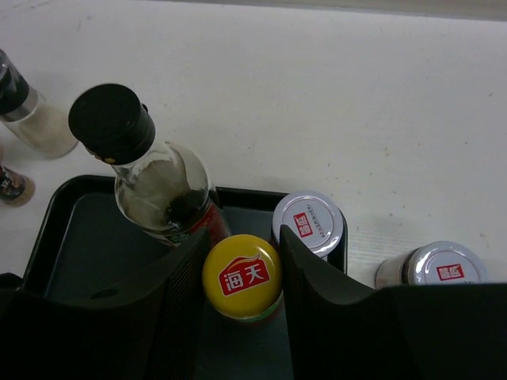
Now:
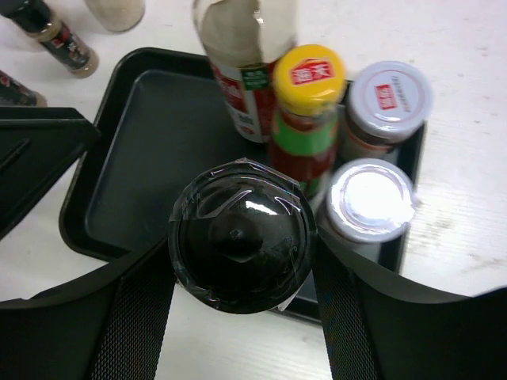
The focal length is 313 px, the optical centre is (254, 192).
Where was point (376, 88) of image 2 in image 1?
[295, 217]
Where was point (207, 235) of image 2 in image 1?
out of view
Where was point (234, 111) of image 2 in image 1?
[169, 247]
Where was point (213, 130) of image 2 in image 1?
[155, 248]
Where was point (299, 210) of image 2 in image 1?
moved
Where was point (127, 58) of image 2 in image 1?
[61, 189]
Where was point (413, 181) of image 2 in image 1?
hidden
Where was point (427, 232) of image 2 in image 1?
hidden
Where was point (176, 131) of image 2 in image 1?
[118, 253]
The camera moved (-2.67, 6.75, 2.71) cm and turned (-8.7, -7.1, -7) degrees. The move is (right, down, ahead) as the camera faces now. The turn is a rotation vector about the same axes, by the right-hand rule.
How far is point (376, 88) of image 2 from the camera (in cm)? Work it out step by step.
Same point in image 1: (295, 217)
Lens distortion: small
Without the rotation = (295, 217) rotated by (8.7, 7.1, 7) degrees = (335, 177)
Parallax in y = 177 − 88 = 89 px
Pixels from centre = 177 − 192 = -15 px
Depth = (focal length × move down − pixels from centre × move ahead) / parallax = (313 × 6.75 − (-15) × 2.71) / 89 = (2112.75 − (-40.65)) / 89 = 2153.4 / 89 = 24.2 cm
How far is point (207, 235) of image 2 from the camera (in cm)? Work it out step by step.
Same point in image 1: out of view, so can't triangulate
Depth ≈ 12.1 cm
